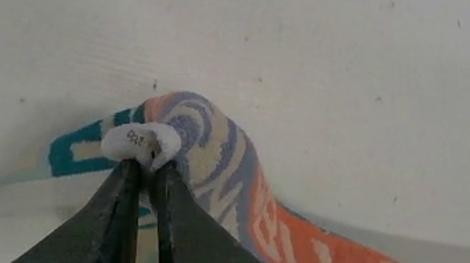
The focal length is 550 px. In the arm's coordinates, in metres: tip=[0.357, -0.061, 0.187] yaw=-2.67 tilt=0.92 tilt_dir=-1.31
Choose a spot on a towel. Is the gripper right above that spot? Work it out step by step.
Towel: pixel (283, 227)
Going straight down, the gripper lands at: (84, 135)
Offset right in the picture ≈ 0.120 m
Offset up in the picture ≈ -0.057 m
Picture right, in the arm's axes = (cos(yaw), sin(yaw)) = (cos(-2.67), sin(-2.67)) = (-0.891, -0.454)
Picture up, in the arm's axes = (-sin(yaw), cos(yaw)) = (0.454, -0.891)
Move = offset right · picture right + offset up · picture up = 0.120 · (-0.891, -0.454) + (-0.057) · (0.454, -0.891) = (-0.133, -0.004) m
Target = tip + move = (0.357, -0.061) + (-0.133, -0.004) = (0.224, -0.065) m
Distance to move = √((-0.133)² + (-0.004)²) = 0.133 m
Lined up (within 0.02 m)? 0.133 ≥ 0.02, so no
